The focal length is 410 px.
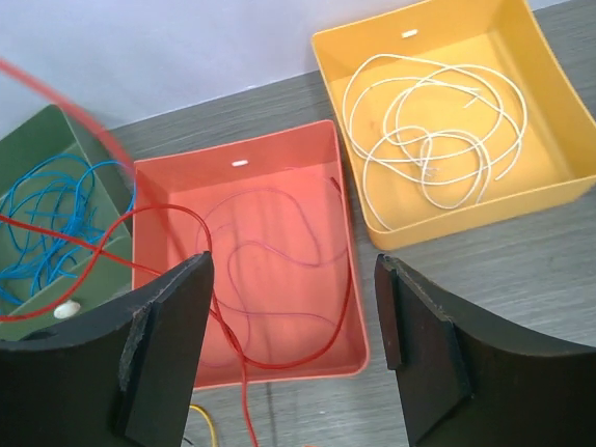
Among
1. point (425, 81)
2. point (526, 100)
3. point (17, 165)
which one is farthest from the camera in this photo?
point (17, 165)

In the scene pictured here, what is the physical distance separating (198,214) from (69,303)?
140 mm

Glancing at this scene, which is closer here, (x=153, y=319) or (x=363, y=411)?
(x=153, y=319)

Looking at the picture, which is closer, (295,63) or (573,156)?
(573,156)

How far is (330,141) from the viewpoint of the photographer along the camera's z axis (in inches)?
14.11

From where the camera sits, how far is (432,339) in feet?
0.305

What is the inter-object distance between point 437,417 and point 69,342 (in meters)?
0.076

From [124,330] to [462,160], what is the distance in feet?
1.131

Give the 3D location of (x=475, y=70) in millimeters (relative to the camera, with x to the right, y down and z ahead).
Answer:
(171, -148, 387)

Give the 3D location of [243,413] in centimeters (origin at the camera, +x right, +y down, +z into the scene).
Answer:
(-4.5, 15.7, 33.5)

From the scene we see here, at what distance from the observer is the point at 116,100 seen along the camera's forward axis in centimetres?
43.0

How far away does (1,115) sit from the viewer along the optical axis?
42.5cm

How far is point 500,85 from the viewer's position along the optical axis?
14.82 inches

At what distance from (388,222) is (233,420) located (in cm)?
21.3

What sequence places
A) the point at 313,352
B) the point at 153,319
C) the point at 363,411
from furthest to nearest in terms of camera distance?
the point at 313,352, the point at 363,411, the point at 153,319

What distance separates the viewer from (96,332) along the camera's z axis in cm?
7.7

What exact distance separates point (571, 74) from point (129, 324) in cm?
43.6

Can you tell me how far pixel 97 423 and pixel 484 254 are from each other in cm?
32.6

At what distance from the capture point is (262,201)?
395mm

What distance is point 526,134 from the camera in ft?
1.170

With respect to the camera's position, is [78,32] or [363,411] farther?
[78,32]

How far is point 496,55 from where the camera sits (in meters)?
0.387

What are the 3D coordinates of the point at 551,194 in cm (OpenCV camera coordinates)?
(18.9, -2.2, 29.7)
